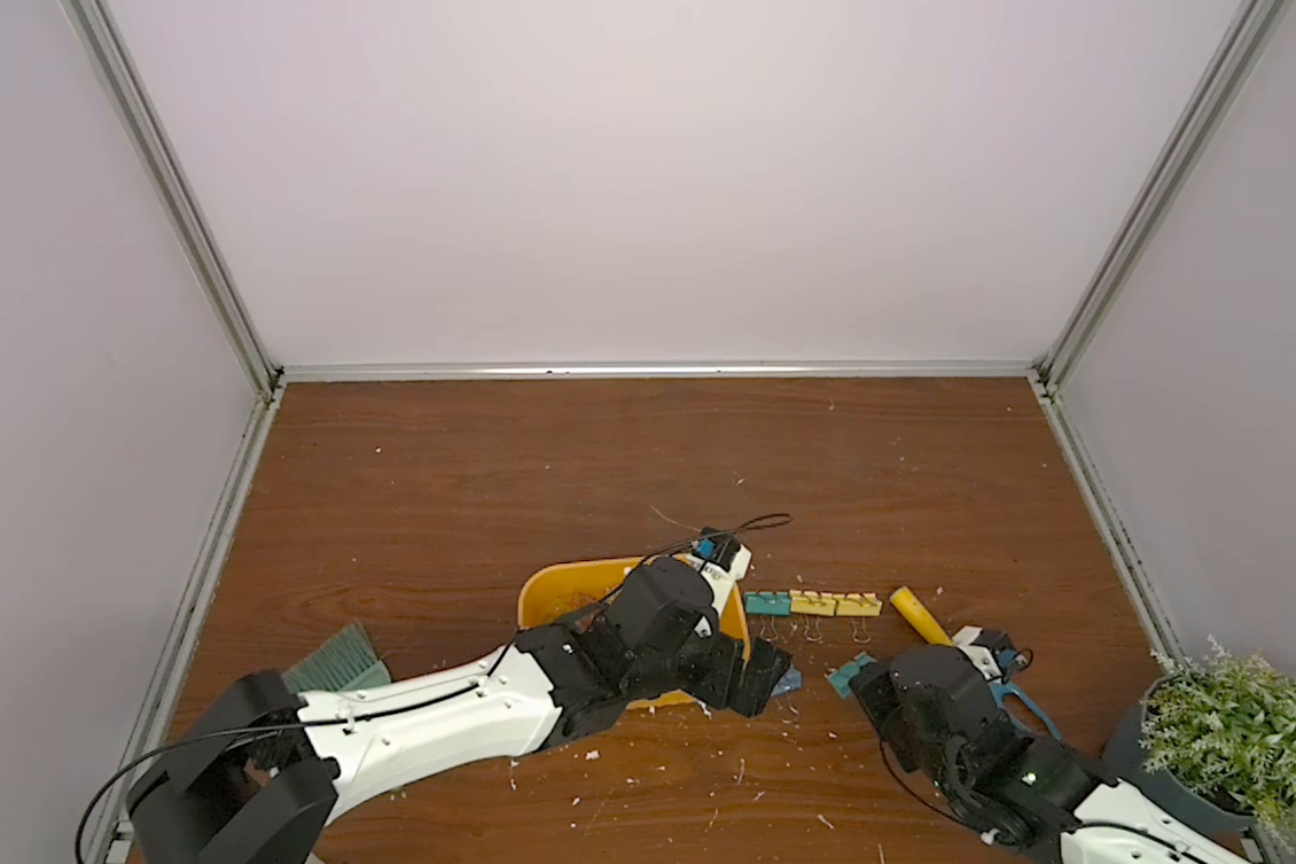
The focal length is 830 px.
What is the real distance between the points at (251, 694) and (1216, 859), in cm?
58.4
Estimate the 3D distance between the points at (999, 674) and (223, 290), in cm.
104.9
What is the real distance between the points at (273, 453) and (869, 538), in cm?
82.1
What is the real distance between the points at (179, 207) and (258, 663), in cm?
56.5
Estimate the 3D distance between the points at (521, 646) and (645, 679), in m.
0.116
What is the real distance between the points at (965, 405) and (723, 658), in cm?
69.6
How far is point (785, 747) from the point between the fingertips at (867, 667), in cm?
12.4
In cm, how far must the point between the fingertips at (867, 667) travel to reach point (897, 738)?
12.7
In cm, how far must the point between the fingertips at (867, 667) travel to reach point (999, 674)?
13.2
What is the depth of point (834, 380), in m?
1.249
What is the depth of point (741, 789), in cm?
85.3
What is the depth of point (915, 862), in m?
0.811
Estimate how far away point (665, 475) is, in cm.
112.8
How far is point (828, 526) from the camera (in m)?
1.062
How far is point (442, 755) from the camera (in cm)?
52.3
